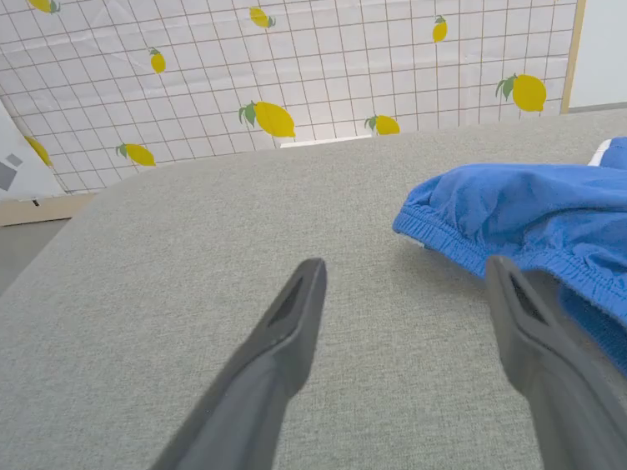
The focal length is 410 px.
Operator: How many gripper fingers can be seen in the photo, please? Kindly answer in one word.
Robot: Two
Operator: Where along the depth axis is the lemon-print panel at column 291, row 56, counting from the camera?
Robot: 88 centimeters
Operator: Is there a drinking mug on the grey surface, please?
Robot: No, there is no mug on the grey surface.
Operator: Of the two, the spot at column 96, row 55 and the spot at column 167, row 216, which one is farther back?
Robot: the spot at column 96, row 55
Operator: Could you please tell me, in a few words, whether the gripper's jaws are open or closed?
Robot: They are open.
